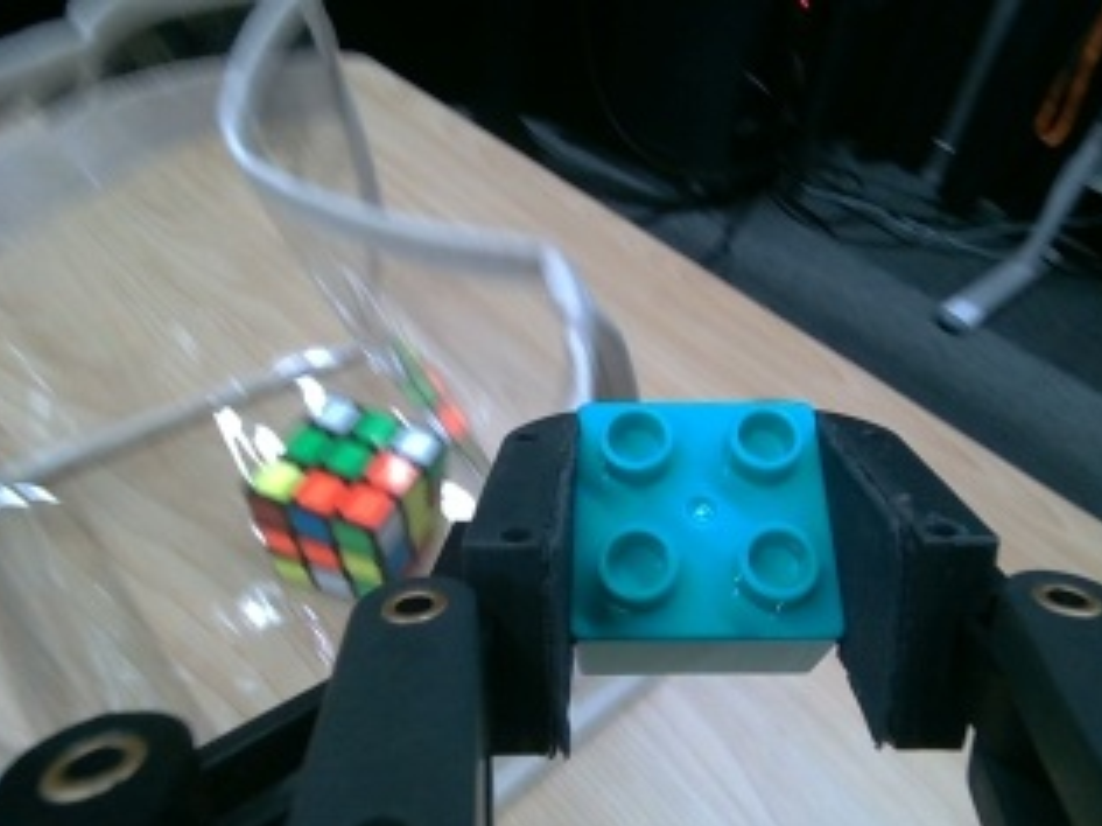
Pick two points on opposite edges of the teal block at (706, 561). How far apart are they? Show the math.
Physical size ~ 3.5 cm
Endpoints: (706, 404), (706, 670)
Size in the image = 670 - 404 = 266 px
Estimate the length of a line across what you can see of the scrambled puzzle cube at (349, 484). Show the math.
Physical size ~ 7.5 cm
Endpoints: (316, 587), (373, 414)
Size in the image = sqrt((373 - 316)**2 + (587 - 414)**2) = 182 px
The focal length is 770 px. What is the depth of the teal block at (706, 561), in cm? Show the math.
Distance from the camera = focal length * physical size / size in the image = 770 * 3.5 / 266 = 10.1 cm
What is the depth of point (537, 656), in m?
0.07
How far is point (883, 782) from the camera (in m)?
0.30
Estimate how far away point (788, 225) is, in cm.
192.8
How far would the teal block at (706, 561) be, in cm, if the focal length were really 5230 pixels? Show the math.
Distance from the camera = focal length * physical size / size in the image = 5230 * 3.5 / 266 = 68.8 cm
